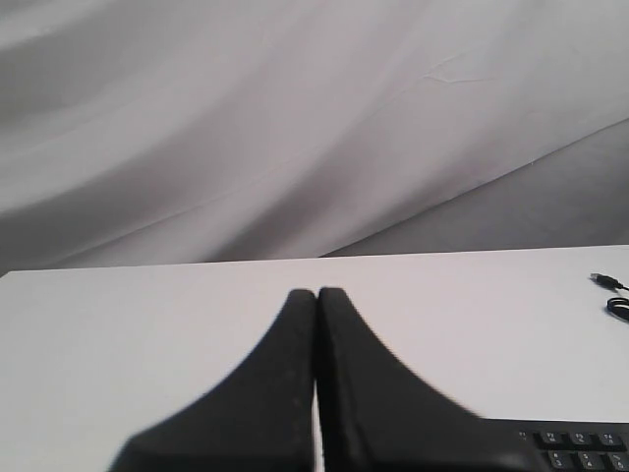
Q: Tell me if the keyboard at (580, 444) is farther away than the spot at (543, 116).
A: no
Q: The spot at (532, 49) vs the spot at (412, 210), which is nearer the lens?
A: the spot at (532, 49)
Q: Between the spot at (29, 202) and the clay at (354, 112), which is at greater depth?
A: not in view
